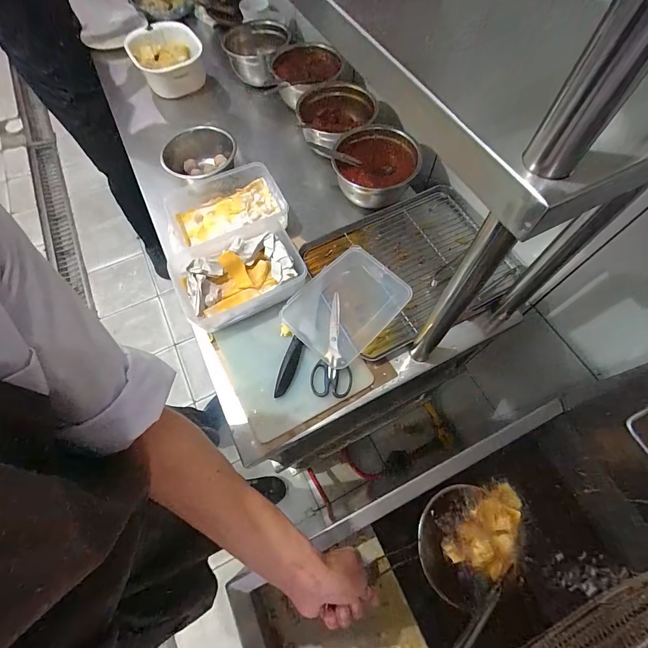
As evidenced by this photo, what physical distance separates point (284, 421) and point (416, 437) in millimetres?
940

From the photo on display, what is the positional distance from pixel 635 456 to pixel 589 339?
20.9cm

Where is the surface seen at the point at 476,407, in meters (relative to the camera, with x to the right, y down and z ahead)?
(0.579, 0.318, 1.284)

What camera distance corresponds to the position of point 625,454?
0.581m

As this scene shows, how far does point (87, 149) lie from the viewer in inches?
47.22

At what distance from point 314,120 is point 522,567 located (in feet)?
3.692

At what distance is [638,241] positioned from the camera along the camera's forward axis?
0.501 m

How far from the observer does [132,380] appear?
0.326m

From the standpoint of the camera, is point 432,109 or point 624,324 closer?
point 624,324

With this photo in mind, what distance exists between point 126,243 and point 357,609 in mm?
1921

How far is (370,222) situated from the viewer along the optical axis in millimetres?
772

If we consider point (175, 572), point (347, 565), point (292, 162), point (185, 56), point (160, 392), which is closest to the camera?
point (160, 392)

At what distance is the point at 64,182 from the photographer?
2.181 metres

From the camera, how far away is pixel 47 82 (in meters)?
0.991

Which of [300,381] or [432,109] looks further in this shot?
[432,109]

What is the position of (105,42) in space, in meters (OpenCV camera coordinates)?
(-0.767, -0.988, 1.185)

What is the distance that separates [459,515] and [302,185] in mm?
822

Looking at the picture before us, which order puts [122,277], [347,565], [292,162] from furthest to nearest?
1. [122,277]
2. [292,162]
3. [347,565]

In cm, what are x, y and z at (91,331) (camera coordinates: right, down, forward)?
(-19.7, 0.6, 28.6)

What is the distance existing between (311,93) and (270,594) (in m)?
1.063

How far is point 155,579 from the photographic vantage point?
0.428 metres

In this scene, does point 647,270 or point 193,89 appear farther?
point 193,89

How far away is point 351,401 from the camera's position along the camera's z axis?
0.610 m
